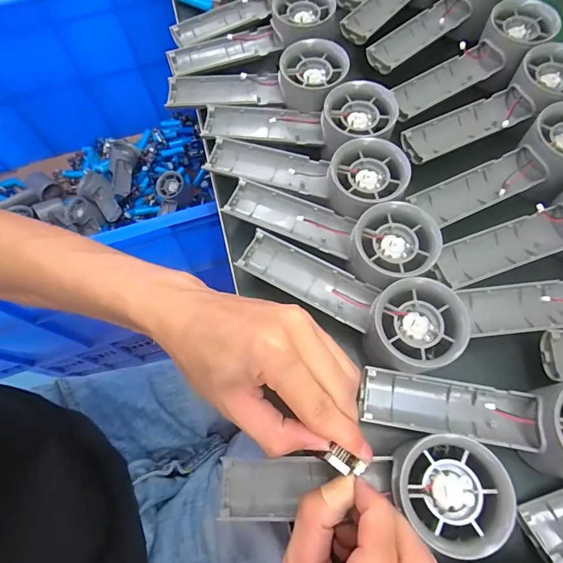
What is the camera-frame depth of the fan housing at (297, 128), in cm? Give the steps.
Edge pixels: (203, 134), (395, 100)
Real span parallel to the image plane ≈ 16.4 cm
Apparent span = sqrt((395 - 203)^2 + (134 - 100)^2) = 195 px
Focal length ≈ 390 px
Distance from the camera = focal length * real span / apparent span = 390 * 16.4 / 195 = 32.8 cm
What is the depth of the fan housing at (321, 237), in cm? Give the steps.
Edge pixels: (240, 179), (433, 264)
Real span parallel to the image plane ≈ 15.8 cm
Apparent span = sqrt((433 - 240)^2 + (264 - 179)^2) = 211 px
Distance from the camera = focal length * real span / apparent span = 390 * 15.8 / 211 = 29.2 cm
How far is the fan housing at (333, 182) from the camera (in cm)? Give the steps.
Edge pixels: (206, 168), (411, 168)
Real span parallel to the image plane ≈ 16.3 cm
Apparent span = 411 - 206 = 205 px
Distance from the camera = focal length * real span / apparent span = 390 * 16.3 / 205 = 31.0 cm
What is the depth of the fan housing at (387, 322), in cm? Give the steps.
Edge pixels: (235, 264), (470, 332)
Real span parallel to the image plane ≈ 17.5 cm
Apparent span = sqrt((470 - 235)^2 + (332 - 264)^2) = 245 px
Distance from the camera = focal length * real span / apparent span = 390 * 17.5 / 245 = 27.9 cm
